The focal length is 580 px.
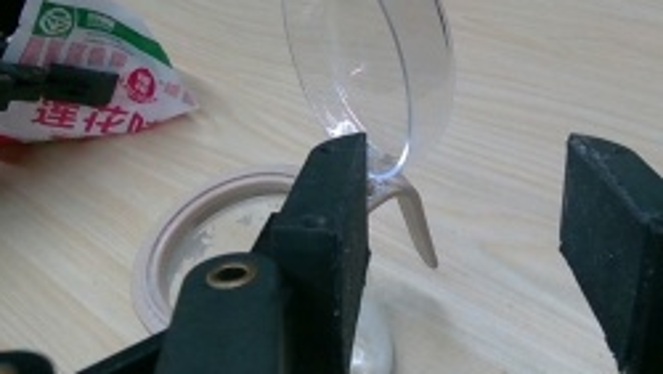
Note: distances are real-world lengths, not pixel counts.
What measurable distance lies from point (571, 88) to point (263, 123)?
21.0 centimetres

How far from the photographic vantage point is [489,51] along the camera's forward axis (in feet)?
1.330

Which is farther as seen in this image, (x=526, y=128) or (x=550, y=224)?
(x=526, y=128)

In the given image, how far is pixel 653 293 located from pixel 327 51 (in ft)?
0.521

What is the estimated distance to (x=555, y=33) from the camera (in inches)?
15.95

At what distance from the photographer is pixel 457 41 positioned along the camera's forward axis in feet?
1.393

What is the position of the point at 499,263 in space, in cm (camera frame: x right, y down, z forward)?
(8.5, 3.9, 28.6)

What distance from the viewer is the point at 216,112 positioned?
1.395ft

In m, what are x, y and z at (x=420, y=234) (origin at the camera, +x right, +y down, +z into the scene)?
(0.039, 0.020, 0.249)

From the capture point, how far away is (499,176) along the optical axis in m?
0.325

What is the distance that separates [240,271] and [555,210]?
0.263m

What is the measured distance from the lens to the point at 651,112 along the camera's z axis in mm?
330

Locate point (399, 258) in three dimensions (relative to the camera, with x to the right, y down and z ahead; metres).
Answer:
(0.036, 0.037, 0.304)

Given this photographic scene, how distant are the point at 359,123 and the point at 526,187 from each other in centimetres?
14.7

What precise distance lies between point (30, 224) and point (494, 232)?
0.284 m

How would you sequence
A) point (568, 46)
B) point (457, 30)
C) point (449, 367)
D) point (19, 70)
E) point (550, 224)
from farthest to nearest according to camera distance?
point (457, 30)
point (568, 46)
point (19, 70)
point (550, 224)
point (449, 367)

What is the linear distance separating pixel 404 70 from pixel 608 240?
8.3 centimetres

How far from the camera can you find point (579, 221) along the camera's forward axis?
91 millimetres

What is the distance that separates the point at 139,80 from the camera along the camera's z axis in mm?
404

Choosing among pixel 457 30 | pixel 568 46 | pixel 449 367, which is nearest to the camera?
pixel 449 367

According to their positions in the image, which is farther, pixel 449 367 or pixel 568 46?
pixel 568 46

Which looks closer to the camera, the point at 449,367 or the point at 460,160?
the point at 449,367

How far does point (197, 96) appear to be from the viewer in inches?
17.47
